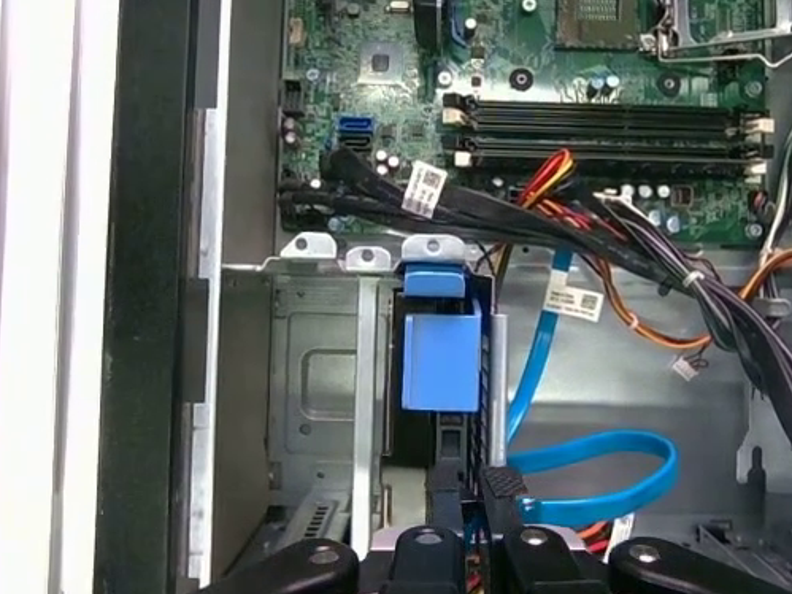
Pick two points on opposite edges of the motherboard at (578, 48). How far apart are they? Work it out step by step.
Actual size ~ 23.0 cm
Edge pixels: (288, 34), (760, 57)
Size in the image = sqrt((760 - 288)**2 + (57 - 34)**2) = 473 px
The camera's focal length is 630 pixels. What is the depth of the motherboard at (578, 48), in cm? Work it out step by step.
Depth = focal length * actual size / size in the image = 630 * 23.0 / 473 = 30.6 cm
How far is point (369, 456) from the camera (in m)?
0.174
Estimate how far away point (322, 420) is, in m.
0.322
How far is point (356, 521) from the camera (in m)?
0.173
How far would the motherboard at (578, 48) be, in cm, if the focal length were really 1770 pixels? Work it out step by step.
Depth = focal length * actual size / size in the image = 1770 * 23.0 / 473 = 86.1 cm
